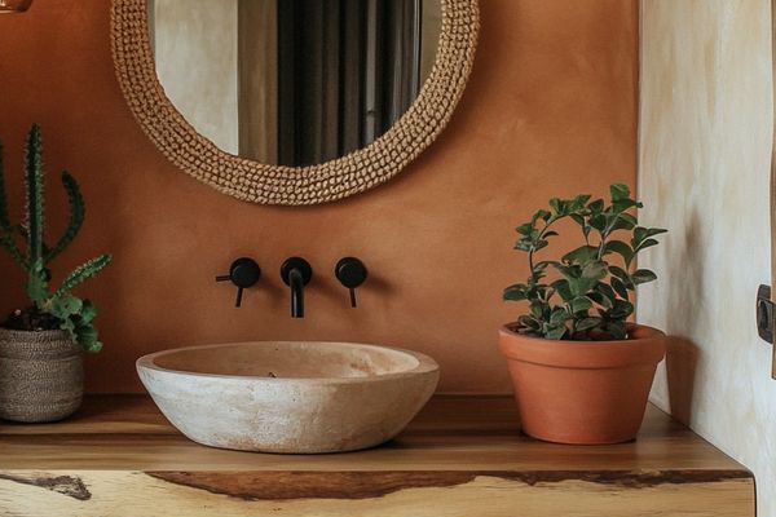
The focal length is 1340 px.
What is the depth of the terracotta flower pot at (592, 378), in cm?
240.6
